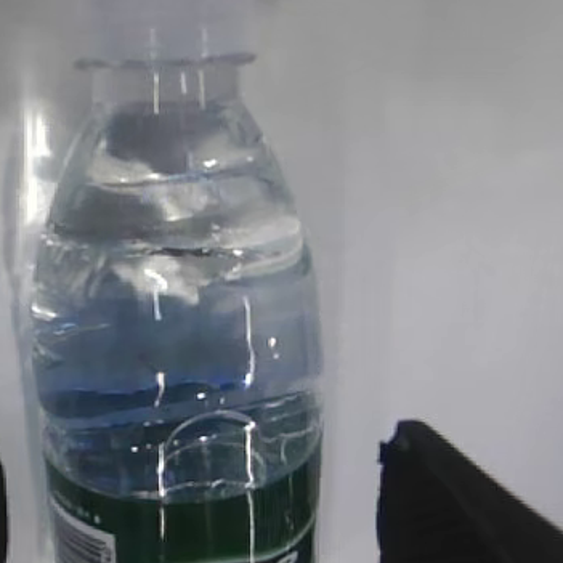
Work out how far left or right the white cap at (x=159, y=5) is from the claw.
Answer:
My estimate is 0.4 cm to the left.
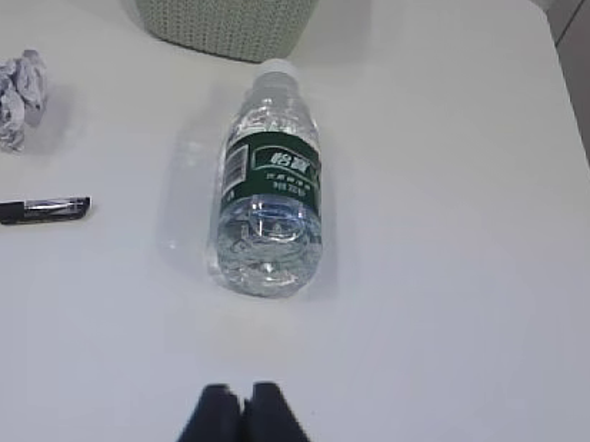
Work out how far left or right the bottle at (x=267, y=238) is from the claw.
Answer:
My estimate is 2.0 cm to the right.
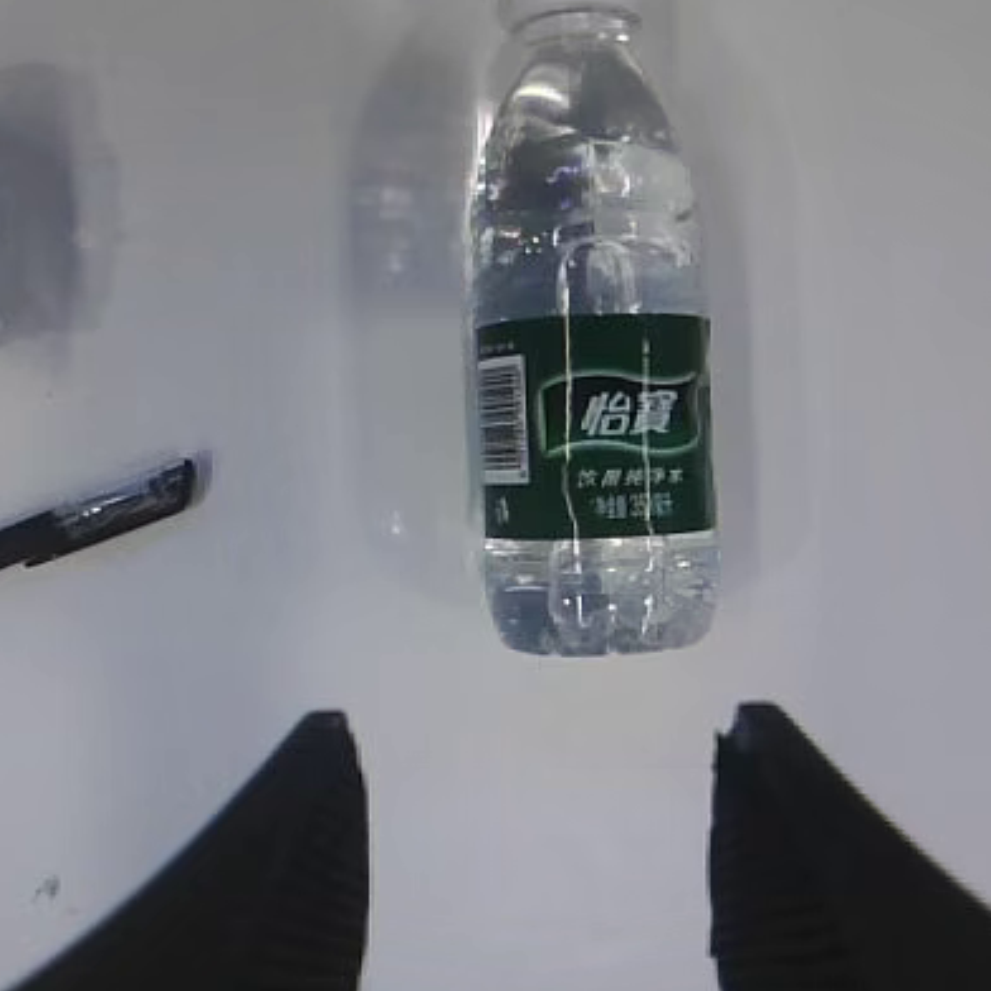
Work out how far left or right the pen at (x=82, y=524) is from the claw.
Answer:
My estimate is 12.0 cm to the left.
